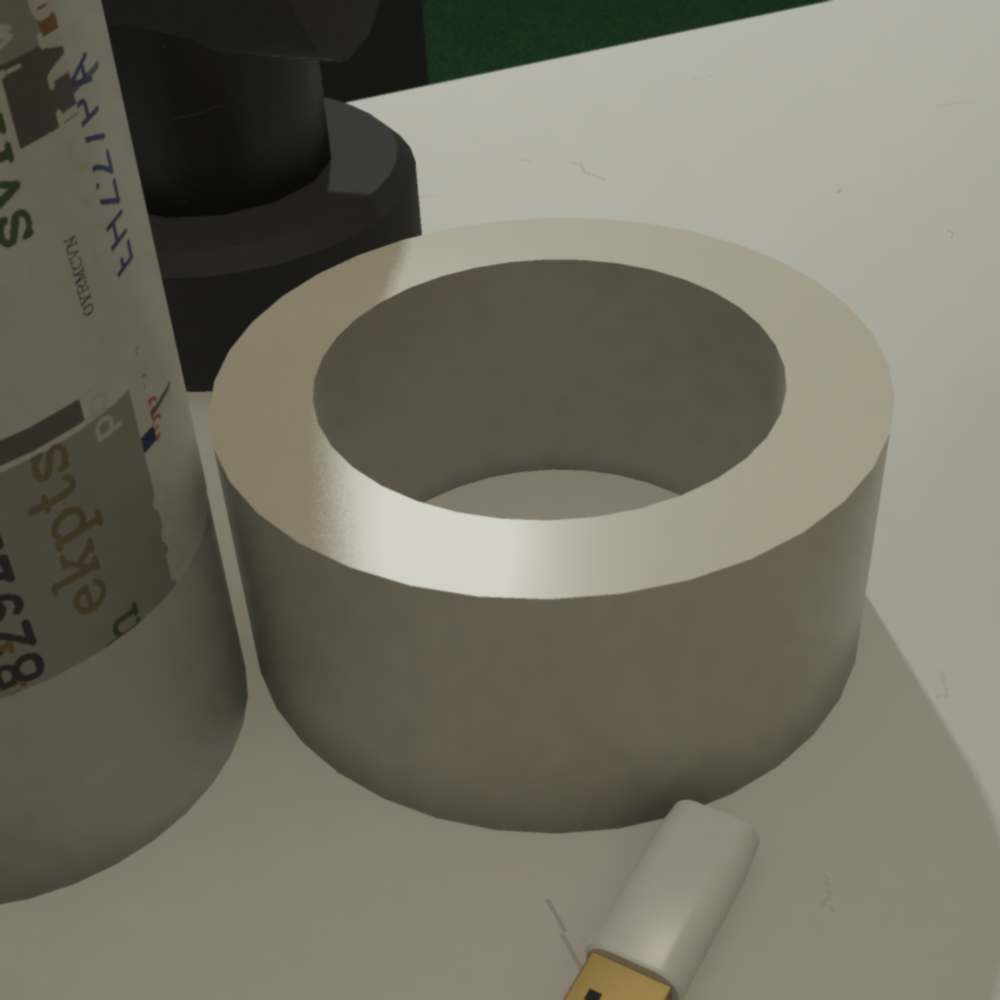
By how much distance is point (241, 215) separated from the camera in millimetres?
308

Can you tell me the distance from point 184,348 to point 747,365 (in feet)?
0.41

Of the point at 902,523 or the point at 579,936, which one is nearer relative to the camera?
the point at 579,936

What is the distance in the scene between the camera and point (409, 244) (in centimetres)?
26.7

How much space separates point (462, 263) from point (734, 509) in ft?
0.28

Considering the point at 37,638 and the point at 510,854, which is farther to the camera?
the point at 510,854

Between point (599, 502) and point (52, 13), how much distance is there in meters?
0.15

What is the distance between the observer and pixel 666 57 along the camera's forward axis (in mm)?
462

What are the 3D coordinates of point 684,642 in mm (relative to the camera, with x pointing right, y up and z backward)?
(25, -20, -196)

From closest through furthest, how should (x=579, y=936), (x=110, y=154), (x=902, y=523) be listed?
(x=110, y=154), (x=579, y=936), (x=902, y=523)

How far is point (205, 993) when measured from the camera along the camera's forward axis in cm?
19.7

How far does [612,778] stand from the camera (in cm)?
20.9

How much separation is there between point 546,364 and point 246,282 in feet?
0.23

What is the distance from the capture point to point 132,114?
296 millimetres

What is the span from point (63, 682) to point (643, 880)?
85mm

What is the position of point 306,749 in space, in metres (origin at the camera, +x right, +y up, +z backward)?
(-0.032, -0.041, -0.232)

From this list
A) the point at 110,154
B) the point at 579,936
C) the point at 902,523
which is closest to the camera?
the point at 110,154

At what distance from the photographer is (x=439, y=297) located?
25.9 cm

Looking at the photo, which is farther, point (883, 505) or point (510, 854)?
point (883, 505)

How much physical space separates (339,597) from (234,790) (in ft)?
0.15

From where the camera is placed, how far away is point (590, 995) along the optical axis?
0.19 meters

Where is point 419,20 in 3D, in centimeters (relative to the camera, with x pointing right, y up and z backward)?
(-12.1, 71.8, -212.9)

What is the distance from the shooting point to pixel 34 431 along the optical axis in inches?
6.77
